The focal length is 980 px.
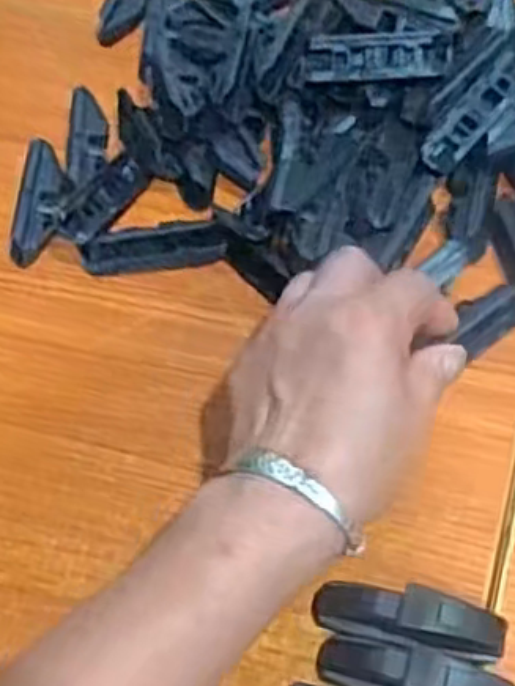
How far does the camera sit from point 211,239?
1.650ft

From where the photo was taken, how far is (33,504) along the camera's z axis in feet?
1.45

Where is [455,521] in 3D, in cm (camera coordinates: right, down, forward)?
(8.6, 7.8, 41.7)

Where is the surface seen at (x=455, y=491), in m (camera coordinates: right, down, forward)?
(0.088, 0.066, 0.425)

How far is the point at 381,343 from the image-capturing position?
367 millimetres

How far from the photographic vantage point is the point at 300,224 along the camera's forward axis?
471 mm

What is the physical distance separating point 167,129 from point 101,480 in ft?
0.62

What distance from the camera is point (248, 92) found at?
529mm

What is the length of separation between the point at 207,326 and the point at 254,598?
0.19m

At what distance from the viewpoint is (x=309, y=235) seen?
18.32 inches

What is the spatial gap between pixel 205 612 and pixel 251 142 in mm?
284

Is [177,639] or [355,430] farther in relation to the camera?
[355,430]

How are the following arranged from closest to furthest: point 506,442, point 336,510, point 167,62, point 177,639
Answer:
point 177,639 → point 336,510 → point 506,442 → point 167,62

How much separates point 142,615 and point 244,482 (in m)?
0.07

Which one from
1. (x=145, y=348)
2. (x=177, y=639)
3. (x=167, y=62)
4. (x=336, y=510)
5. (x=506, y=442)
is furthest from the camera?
(x=167, y=62)

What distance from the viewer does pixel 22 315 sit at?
0.50m

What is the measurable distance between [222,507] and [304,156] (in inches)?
8.66

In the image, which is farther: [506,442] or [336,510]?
[506,442]

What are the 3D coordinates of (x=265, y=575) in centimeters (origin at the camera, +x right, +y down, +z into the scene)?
(0.3, 8.0, 33.2)

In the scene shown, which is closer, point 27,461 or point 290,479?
point 290,479

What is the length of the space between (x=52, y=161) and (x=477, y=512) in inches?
11.53

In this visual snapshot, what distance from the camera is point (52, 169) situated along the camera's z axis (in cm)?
53.4

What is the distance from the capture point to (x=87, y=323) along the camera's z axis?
19.57 inches
